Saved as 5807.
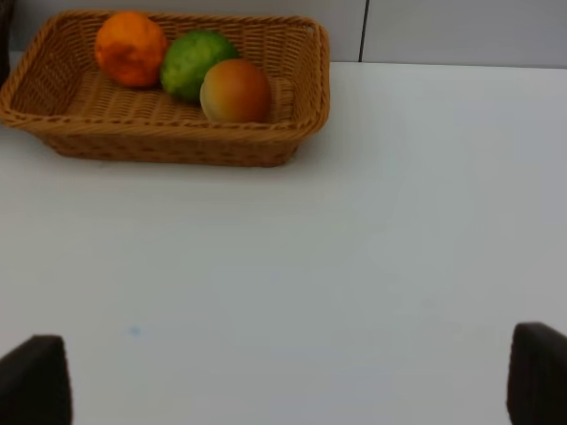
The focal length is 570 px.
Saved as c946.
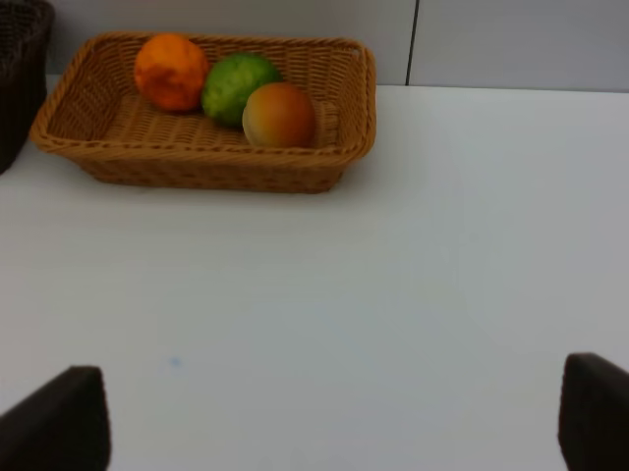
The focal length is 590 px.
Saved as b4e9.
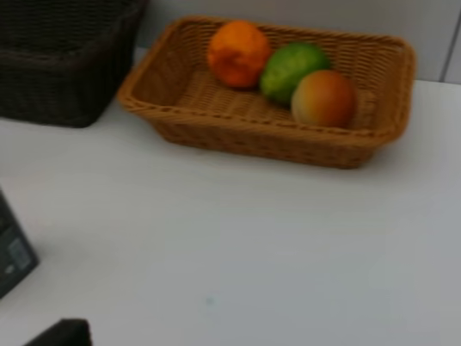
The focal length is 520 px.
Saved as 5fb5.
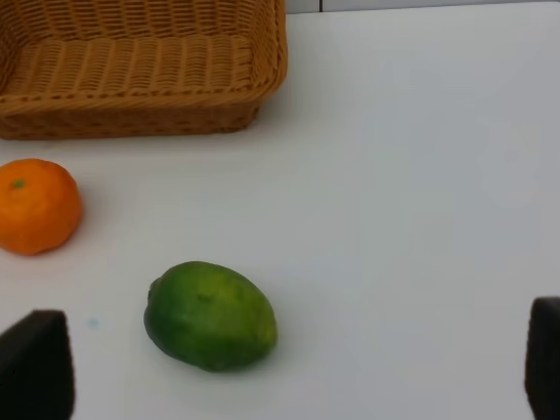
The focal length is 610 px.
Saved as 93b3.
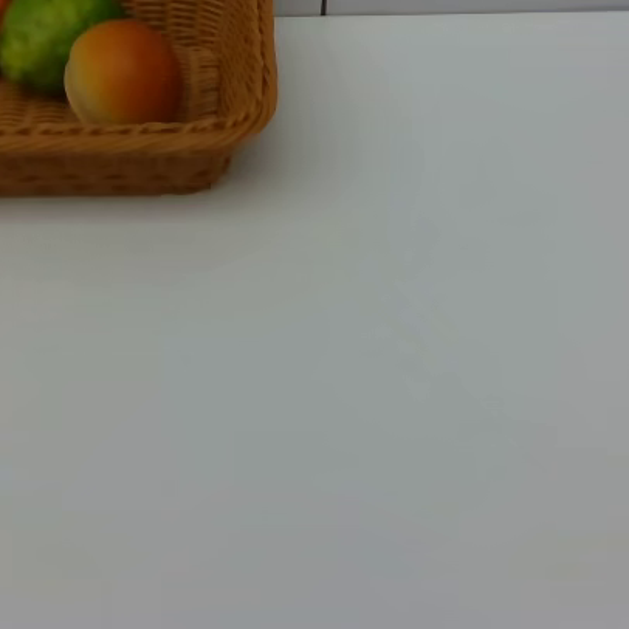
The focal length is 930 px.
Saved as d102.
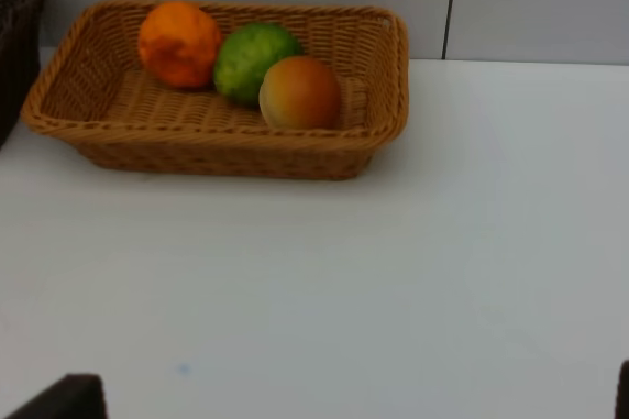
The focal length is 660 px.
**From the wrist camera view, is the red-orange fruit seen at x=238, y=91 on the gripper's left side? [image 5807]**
yes

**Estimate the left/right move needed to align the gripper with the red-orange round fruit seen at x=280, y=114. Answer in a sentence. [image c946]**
The TCP must translate sideways to align with the red-orange round fruit seen at x=280, y=114, by 3.2 cm left.

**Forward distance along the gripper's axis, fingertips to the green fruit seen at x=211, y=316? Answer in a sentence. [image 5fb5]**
In the gripper's forward direction, the gap from the tips to the green fruit seen at x=211, y=316 measures 20.4 cm.

